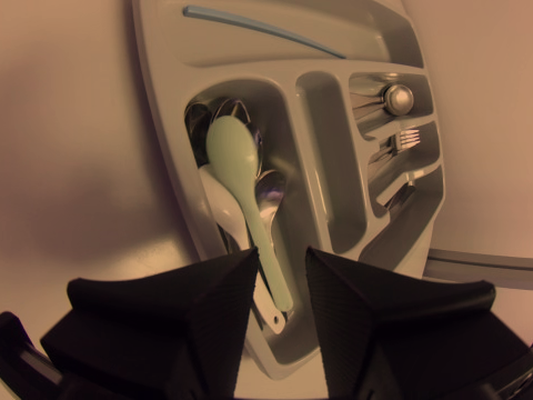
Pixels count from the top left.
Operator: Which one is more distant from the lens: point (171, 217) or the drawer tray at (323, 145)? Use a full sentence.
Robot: Given point (171, 217) and the drawer tray at (323, 145), the farther one from the lens is the drawer tray at (323, 145).
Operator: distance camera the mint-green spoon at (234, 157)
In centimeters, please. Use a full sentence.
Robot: The mint-green spoon at (234, 157) is at a depth of 12.4 cm.
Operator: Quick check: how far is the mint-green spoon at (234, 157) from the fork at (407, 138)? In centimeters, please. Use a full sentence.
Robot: Between the mint-green spoon at (234, 157) and the fork at (407, 138), the distance is 28.2 cm.
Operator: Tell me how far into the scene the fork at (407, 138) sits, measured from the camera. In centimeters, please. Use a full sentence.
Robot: By my estimate, the fork at (407, 138) is 30.3 cm from the camera.
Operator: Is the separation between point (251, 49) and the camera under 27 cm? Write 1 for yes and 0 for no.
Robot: 1
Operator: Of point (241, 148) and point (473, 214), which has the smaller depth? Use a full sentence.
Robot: Comparing how far point (241, 148) and point (473, 214) are from the camera, the nearer is point (241, 148).
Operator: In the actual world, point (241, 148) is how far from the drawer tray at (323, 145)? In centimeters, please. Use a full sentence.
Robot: From point (241, 148) to the drawer tray at (323, 145) it is 8.0 cm.
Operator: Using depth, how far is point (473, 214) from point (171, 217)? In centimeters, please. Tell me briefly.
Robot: The distance separating point (473, 214) and point (171, 217) is roughly 77.2 cm.
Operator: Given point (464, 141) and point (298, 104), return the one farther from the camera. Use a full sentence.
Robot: Given point (464, 141) and point (298, 104), the farther one from the lens is point (464, 141).
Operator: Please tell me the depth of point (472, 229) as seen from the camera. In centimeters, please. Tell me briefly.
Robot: The range from the camera to point (472, 229) is 56.9 cm.
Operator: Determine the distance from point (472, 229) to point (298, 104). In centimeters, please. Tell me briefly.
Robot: Between point (472, 229) and point (298, 104), the distance is 75.2 cm.
